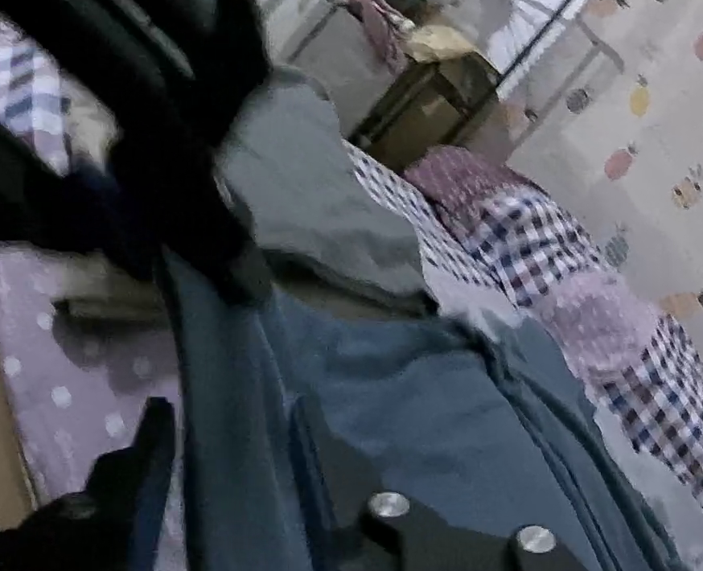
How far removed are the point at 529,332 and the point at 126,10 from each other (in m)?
0.580

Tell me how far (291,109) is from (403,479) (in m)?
0.315

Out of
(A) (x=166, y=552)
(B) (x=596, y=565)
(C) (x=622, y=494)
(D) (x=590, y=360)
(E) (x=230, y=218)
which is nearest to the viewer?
(E) (x=230, y=218)

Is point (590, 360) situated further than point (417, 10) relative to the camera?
No

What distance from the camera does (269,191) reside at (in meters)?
0.276

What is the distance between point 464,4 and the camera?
1.515 m

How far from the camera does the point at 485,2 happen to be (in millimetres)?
1537

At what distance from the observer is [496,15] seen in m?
1.559

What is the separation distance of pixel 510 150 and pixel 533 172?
0.360ft

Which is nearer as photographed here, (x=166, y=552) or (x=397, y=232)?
(x=166, y=552)

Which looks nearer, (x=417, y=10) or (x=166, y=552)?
(x=166, y=552)

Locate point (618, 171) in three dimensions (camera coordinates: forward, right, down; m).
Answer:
(1.381, 0.868, -0.344)

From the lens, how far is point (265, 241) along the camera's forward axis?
0.776ft

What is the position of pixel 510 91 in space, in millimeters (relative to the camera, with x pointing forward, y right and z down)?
(1570, 582, -656)

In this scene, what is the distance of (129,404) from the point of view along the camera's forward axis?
0.655 ft

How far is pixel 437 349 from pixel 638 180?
137.2cm

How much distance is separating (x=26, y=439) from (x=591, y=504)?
0.454 metres

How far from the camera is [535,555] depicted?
0.072 m

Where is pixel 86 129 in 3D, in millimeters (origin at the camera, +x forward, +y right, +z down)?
(266, -162, -100)

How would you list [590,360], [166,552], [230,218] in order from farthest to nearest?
[590,360], [166,552], [230,218]

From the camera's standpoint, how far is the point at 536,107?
153.0 cm

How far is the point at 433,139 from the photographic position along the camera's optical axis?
4.804 feet

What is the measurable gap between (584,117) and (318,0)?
960 millimetres
